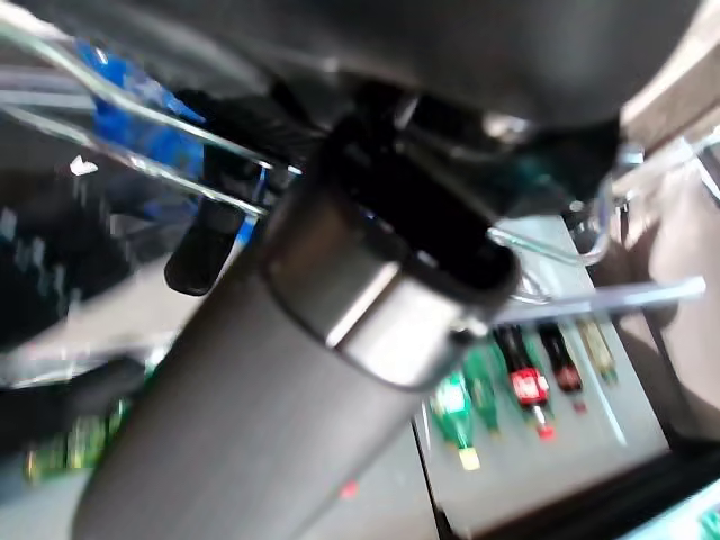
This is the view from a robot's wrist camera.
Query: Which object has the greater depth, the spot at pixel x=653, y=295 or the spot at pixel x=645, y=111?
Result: spot at pixel x=645, y=111
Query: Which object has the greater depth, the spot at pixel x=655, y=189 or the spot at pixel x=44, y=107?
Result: spot at pixel x=655, y=189
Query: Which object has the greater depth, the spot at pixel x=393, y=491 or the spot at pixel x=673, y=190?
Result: spot at pixel x=673, y=190
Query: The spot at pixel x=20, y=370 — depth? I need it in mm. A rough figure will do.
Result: 408
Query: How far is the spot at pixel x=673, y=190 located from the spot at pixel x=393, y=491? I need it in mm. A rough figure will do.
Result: 1277
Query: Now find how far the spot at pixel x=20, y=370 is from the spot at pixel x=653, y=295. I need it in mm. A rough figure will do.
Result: 1213
